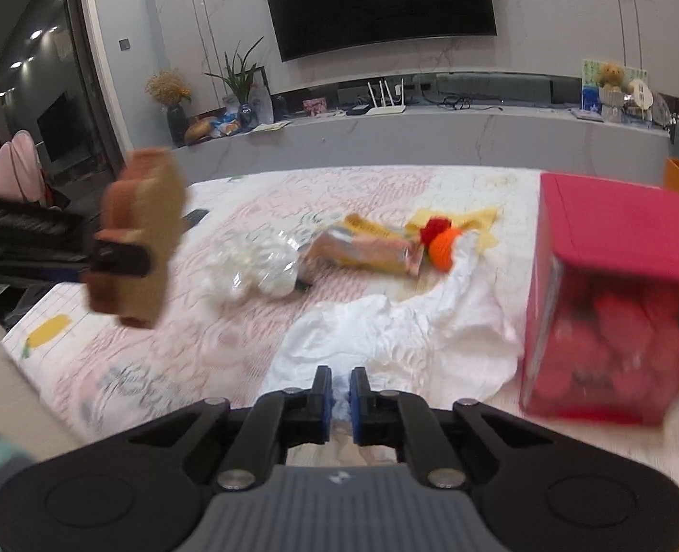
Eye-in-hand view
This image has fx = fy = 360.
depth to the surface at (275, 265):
321 mm.
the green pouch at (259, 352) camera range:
Not in frame.
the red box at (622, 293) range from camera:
130 mm.
